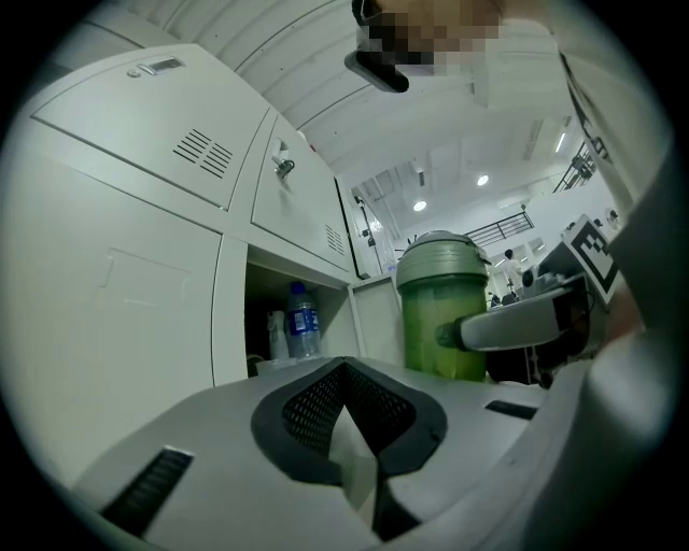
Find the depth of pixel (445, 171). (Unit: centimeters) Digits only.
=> 358.0
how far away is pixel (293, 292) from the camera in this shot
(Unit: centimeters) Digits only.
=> 35.3
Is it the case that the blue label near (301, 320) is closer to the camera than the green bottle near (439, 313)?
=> no
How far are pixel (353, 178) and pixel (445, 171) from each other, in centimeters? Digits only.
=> 392.8
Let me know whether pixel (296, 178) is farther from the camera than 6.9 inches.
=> yes
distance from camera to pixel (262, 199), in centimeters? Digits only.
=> 19.9
